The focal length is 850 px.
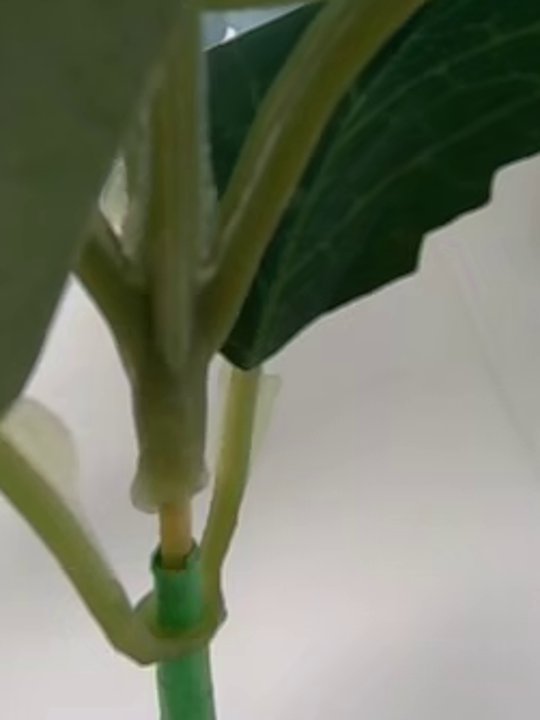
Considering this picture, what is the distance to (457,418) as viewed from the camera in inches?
9.39

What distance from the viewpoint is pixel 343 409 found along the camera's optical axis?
0.232 metres

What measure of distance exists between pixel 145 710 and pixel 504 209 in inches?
6.65

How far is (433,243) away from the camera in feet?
0.772

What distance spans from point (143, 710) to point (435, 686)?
0.269 feet

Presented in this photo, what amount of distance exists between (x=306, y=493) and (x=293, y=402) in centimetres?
2.5

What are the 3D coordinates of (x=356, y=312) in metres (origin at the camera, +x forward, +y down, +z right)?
(0.232, -0.013, 0.023)

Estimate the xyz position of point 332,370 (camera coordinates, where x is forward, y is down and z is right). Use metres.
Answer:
(0.231, 0.003, 0.017)

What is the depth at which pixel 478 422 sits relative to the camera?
0.786 ft

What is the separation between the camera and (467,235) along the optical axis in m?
0.237

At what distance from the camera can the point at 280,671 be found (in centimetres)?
23.2

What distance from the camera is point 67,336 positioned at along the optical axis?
0.217m

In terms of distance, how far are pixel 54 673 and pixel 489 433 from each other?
13.6cm

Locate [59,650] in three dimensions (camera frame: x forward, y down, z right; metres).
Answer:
(0.220, 0.077, -0.056)

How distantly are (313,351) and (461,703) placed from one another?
0.109 metres

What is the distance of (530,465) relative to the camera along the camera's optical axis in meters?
0.243

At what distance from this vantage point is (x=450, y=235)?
0.775 feet

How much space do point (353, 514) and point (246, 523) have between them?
0.030 meters
